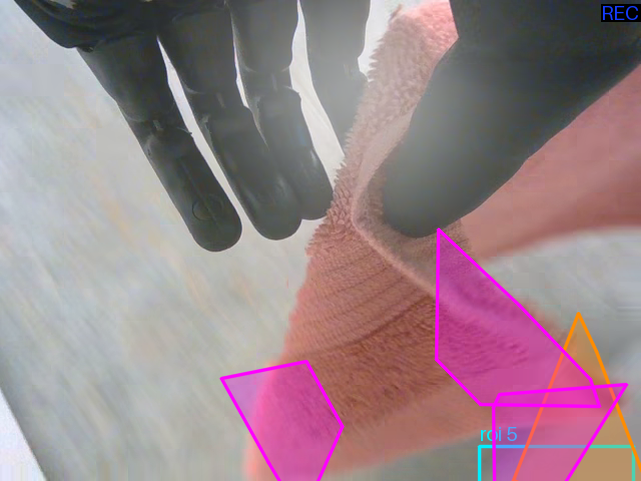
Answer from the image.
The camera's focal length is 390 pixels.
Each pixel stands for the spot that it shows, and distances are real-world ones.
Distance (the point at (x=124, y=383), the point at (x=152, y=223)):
8.4 inches
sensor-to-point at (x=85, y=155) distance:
21.4 inches
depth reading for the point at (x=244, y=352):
20.9 inches
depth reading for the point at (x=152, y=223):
21.4 inches
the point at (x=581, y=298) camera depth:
23.7 inches
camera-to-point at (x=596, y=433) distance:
18.3 inches
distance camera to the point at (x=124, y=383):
19.9 inches
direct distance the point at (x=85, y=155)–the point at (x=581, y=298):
29.9 inches
